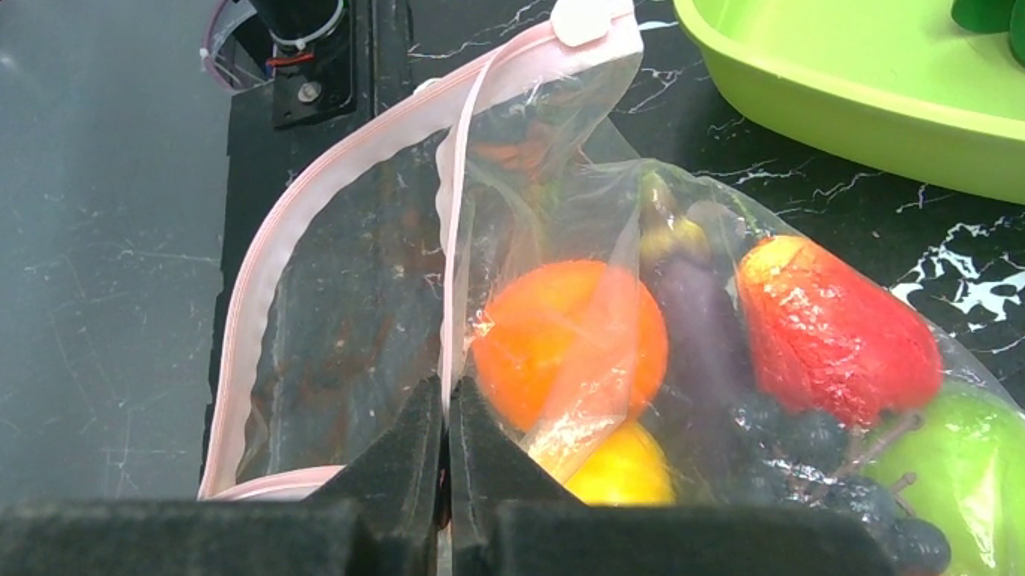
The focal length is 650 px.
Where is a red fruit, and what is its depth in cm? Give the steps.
Position in the image: (846, 358)
Endpoints: (785, 405), (870, 280)
Size in the image = √((870 − 785)² + (405 − 280)²) = 151 px
True size ≈ 5.5 cm
Depth = focal length × true size / size in the image = 650 × 5.5 / 151 = 23.7 cm
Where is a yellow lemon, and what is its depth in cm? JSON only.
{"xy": [622, 475], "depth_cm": 23.1}
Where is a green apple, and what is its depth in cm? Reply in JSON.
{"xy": [982, 490], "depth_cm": 20.1}
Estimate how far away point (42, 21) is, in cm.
70.2
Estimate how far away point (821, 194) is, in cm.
34.3
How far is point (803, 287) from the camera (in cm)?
22.8
